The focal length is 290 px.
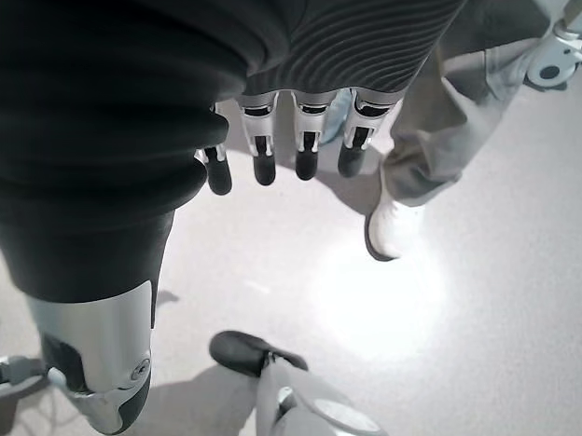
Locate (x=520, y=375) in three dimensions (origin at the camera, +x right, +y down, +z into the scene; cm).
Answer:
(41.0, 28.3, 51.4)

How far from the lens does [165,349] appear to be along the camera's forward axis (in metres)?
0.518

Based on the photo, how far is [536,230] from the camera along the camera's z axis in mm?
586

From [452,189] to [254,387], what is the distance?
0.546 meters

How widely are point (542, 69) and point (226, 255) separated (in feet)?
2.696

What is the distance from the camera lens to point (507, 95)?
38.1 cm

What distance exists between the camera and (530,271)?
1.845 ft

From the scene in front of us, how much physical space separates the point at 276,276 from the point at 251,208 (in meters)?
0.148

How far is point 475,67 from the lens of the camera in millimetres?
347

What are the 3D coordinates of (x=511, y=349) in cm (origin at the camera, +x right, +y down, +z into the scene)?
(40.0, 24.0, 52.4)

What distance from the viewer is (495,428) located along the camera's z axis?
0.492 meters

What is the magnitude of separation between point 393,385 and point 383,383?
16mm

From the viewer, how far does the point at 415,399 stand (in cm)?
50.2

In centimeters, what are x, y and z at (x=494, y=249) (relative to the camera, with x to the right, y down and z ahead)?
(40.0, 6.2, 57.1)

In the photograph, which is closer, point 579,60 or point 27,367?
point 27,367

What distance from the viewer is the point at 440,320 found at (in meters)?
0.535

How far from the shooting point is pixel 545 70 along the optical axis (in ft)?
2.175

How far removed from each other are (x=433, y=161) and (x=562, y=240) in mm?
376

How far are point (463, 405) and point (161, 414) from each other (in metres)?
0.525
